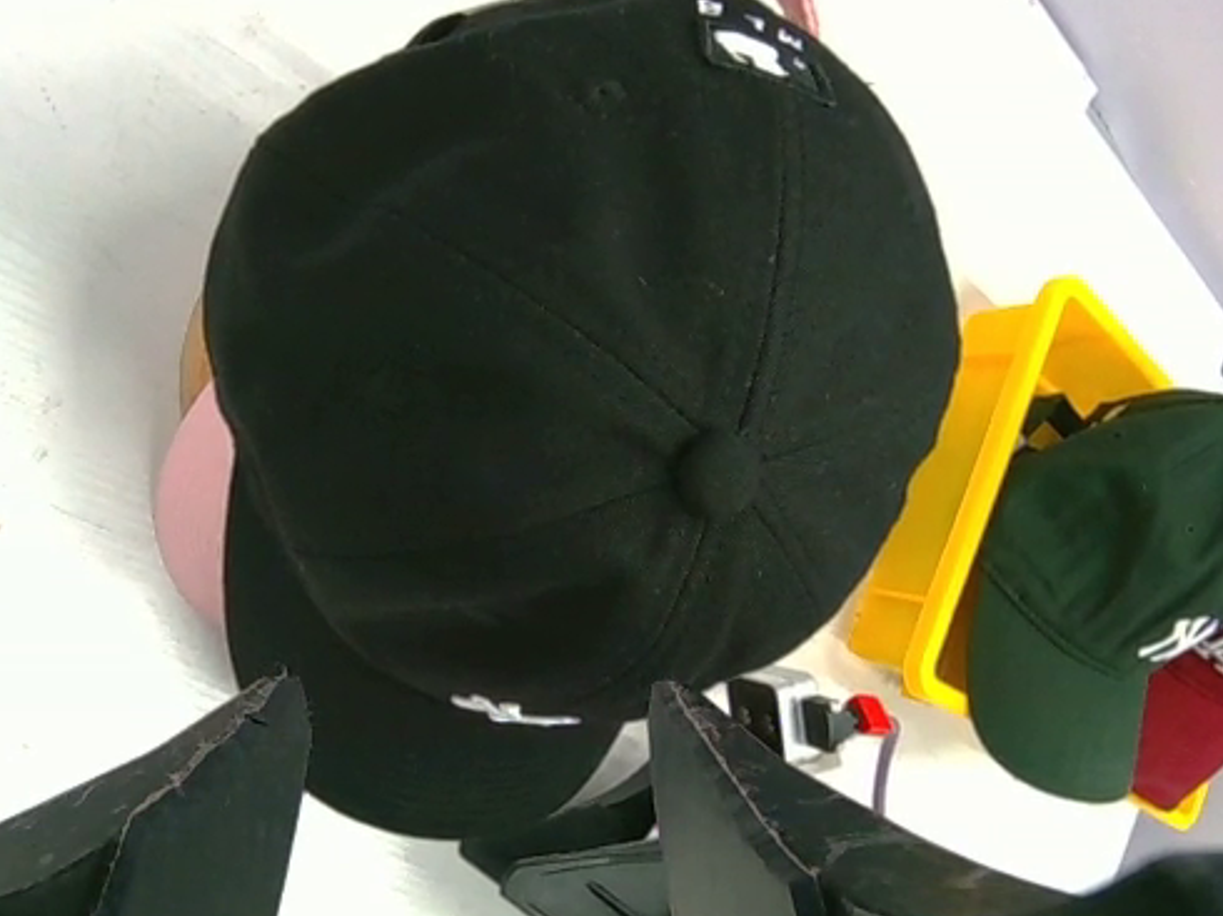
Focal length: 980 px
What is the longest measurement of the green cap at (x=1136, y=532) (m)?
0.217
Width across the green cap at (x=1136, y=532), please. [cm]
12.2
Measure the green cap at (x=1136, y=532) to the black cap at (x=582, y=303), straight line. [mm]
434
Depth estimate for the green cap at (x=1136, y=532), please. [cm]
49.1
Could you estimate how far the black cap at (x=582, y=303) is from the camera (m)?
0.182
